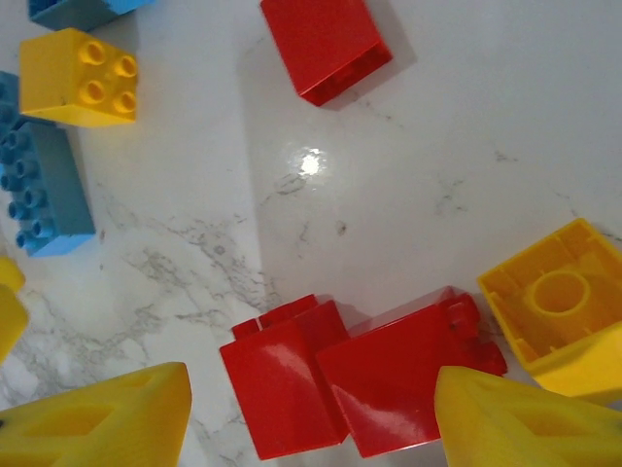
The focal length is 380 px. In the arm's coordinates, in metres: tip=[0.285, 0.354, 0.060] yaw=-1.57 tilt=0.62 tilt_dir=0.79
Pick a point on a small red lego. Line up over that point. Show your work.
Small red lego: pixel (290, 409)
Spot straight below the gripper: (339, 365)
Gap right in the picture ≈ -0.017 m
Gap up in the picture ≈ -0.016 m
Picture right, in the arm's axes = (cos(yaw), sin(yaw)) = (cos(-1.57), sin(-1.57)) = (0.001, -1.000)
Picture up, in the arm's axes = (-sin(yaw), cos(yaw)) = (1.000, 0.001)
Move = gap right × picture right + gap up × picture up = -0.017 × (0.001, -1.000) + (-0.016) × (1.000, 0.001) = (-0.016, 0.017) m
Goal = tip + move = (0.285, 0.354) + (-0.016, 0.017) = (0.269, 0.371) m
Distance to move = √((-0.016)² + 0.017²) = 0.023 m
Lined up before the move (within 0.02 m)? 0.023 ≥ 0.02, so no
